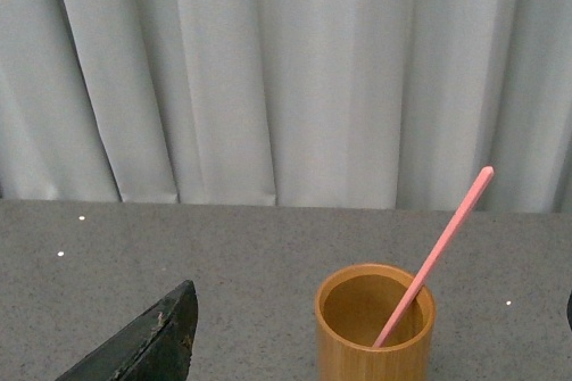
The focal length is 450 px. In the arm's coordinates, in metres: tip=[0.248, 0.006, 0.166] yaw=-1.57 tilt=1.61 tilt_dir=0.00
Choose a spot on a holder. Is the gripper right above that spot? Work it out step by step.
Holder: pixel (373, 373)
Where the gripper would land: below the image
Gap right in the image ≈ 0.010 m
Gap up in the image ≈ 0.121 m
Image right, in the arm's axes = (cos(yaw), sin(yaw)) = (cos(-1.57), sin(-1.57)) = (0.001, -1.000)
Image up, in the arm's axes = (-sin(yaw), cos(yaw)) = (1.000, 0.001)
Move = gap right × image right + gap up × image up = 0.010 × (0.001, -1.000) + 0.121 × (1.000, 0.001) = (0.121, -0.010) m
Goal = tip + move = (0.248, 0.006) + (0.121, -0.010) = (0.369, -0.004) m
Length of the move = √(0.121² + (-0.010)²) = 0.121 m
Lined up (within 0.02 m)? 0.121 ≥ 0.02, so no
